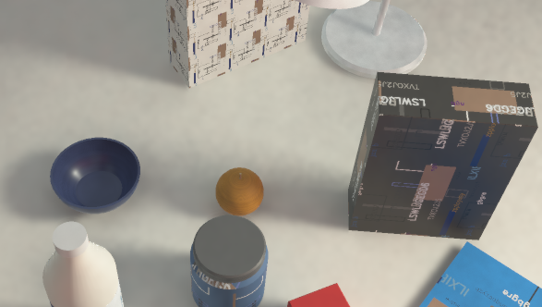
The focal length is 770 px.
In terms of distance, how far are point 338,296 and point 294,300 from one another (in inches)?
1.94

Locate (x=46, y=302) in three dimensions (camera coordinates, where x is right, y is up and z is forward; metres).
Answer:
(-0.257, -0.171, 0.882)

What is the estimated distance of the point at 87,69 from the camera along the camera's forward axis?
3.636 feet

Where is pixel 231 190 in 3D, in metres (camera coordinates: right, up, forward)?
(-0.048, -0.044, 0.933)

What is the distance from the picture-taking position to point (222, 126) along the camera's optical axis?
41.72 inches

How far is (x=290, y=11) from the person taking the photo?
3.616 ft

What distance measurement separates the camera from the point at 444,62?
1163 mm

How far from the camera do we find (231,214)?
0.95m

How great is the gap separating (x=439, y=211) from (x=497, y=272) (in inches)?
4.02

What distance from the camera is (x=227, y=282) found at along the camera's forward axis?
814 millimetres

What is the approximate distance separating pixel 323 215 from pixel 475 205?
18.7 cm

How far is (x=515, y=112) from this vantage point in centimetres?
80.7

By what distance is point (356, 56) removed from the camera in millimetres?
1133

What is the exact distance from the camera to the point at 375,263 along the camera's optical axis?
943mm

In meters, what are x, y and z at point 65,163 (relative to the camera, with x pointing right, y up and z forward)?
(-0.260, -0.012, 0.970)
